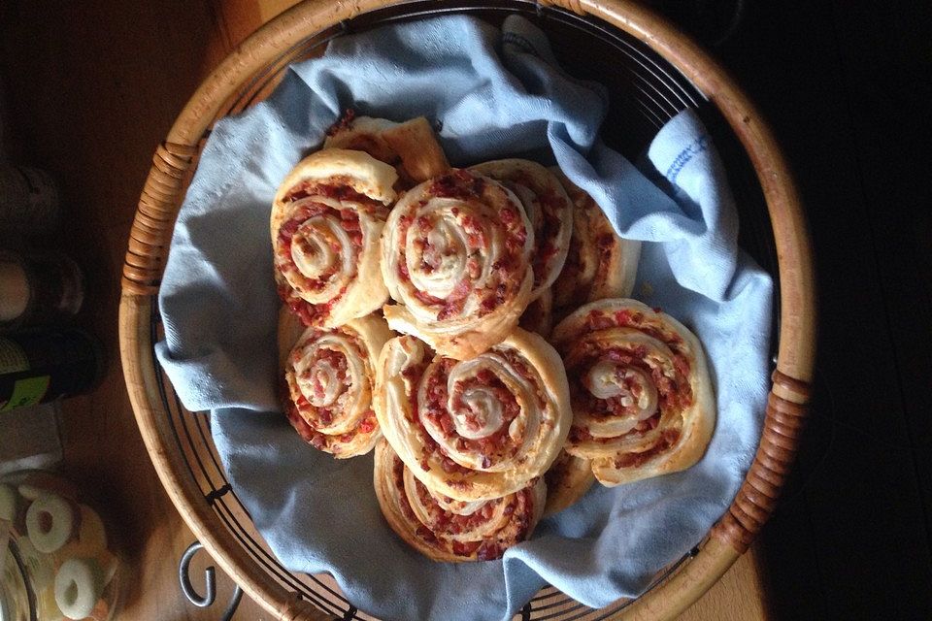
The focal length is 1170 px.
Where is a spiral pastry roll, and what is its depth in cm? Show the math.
Pixel: (475, 413)
Endpoints: (376, 408), (570, 421)
Size in pixels = √((570 - 376)² + (421 - 408)²) = 194 px
Real size ≈ 8.5 cm
Distance from the camera = focal length · real size / size in pixels = 1170 · 8.5 / 194 = 51.3 cm
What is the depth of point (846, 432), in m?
0.567
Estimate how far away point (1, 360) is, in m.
0.550
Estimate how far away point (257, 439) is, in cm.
54.6
